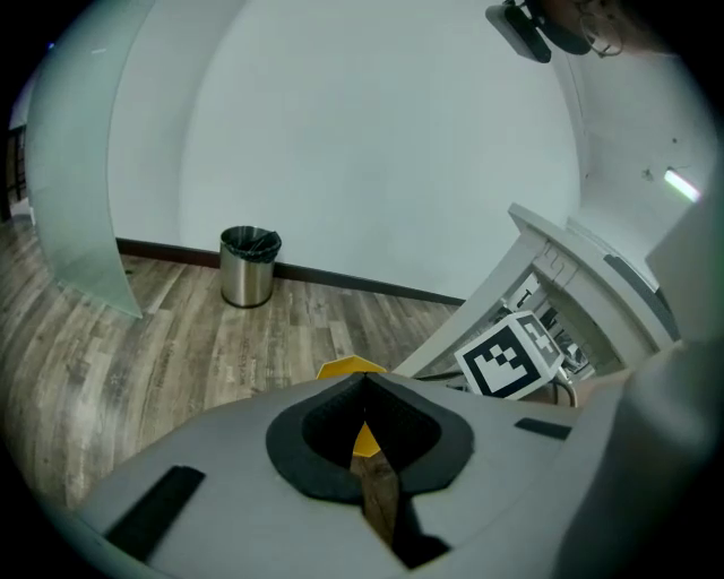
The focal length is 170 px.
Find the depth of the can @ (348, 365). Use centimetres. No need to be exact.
42

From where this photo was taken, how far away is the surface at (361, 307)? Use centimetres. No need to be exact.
106

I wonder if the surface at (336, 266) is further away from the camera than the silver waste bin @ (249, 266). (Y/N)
Y

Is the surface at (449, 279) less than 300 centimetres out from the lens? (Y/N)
Y

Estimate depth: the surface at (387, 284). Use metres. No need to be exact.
1.25

